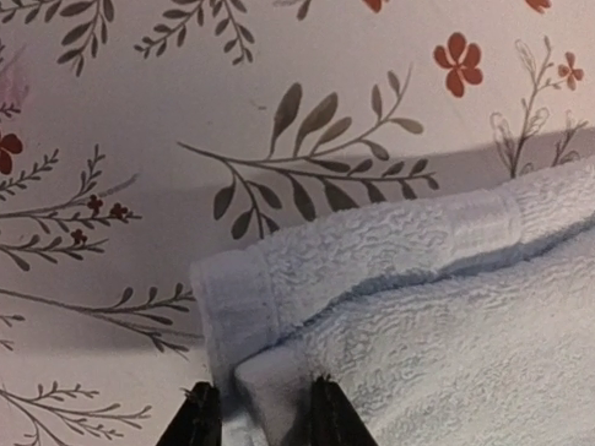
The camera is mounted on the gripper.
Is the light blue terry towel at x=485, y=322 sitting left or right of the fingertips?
Right.
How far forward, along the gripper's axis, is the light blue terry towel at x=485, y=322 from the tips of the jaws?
0.011 m.
